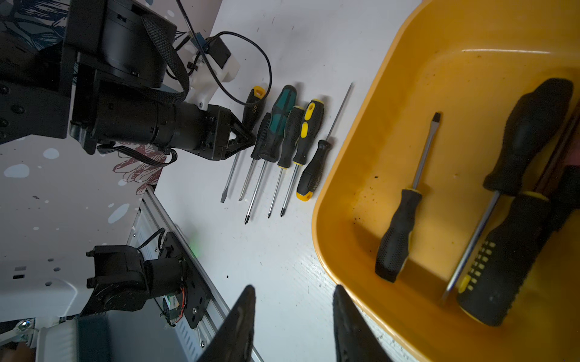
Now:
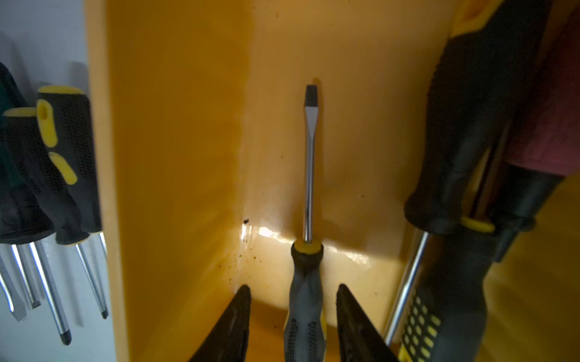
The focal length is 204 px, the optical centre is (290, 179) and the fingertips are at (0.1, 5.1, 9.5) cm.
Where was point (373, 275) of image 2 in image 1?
[454, 230]
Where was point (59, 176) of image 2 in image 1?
[299, 133]
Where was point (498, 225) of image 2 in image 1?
[554, 201]
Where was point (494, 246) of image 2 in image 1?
[548, 211]
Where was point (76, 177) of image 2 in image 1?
[306, 135]
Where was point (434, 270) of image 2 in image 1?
[499, 223]
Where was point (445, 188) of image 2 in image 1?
[506, 162]
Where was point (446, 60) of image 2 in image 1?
[518, 104]
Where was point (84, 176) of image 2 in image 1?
[308, 136]
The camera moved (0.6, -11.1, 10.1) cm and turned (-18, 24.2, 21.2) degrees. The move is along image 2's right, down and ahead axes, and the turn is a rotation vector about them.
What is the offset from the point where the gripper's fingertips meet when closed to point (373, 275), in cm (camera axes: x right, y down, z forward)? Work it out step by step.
Match in image 1: (454, 230)
Lens distortion: small
Without the rotation = (454, 230) rotated by (18, -24.2, -21.2) degrees = (340, 125)
Disparity in y = 125 - 275 = -150 px
Pixels from centre = 125 - 179 = -54 px
Depth = (focal length * move down - pixels from centre * move ahead) / disparity = (204 * (-11.1) - (-54) * 10.1) / (-150) = (-2264.4 - (-545.4)) / (-150) = -1719 / (-150) = 11.5 cm
Right of the camera ~ 4.7 cm
Down from the camera ~ 5.1 cm
From the fingertips = (right, down, depth) - fingertips = (4.7, 5.1, 11.5) - (0.1, 5.1, 9.5) = (4.6, 0.0, 2.0) cm
Would closing now pinch that exact spot? no
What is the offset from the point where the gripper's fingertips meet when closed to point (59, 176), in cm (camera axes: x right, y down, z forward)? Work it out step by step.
Match in image 1: (299, 133)
Lens distortion: small
Without the rotation = (299, 133) rotated by (18, -24.2, -21.2) degrees = (168, 68)
Disparity in x = 168 - 59 = 109 px
Pixels from centre = 168 - 290 = -122 px
Depth = (focal length * move right - pixels from centre * move ahead) / disparity = (204 * 0.6 - (-122) * 10.1) / 109 = (122.4 - (-1232.2)) / 109 = 1354.6 / 109 = 12.4 cm
Right of the camera = (x - centre x) * depth / focal length = (59 - 290) * 12.4 / 204 = -14.0 cm
Down from the camera = (y - centre y) * depth / focal length = (176 - 179) * 12.4 / 204 = -0.2 cm
From the fingertips = (right, down, depth) - fingertips = (-14.0, -0.2, 12.4) - (0.1, 5.1, 9.5) = (-14.1, -5.3, 2.9) cm
Would closing now pinch that exact spot? no
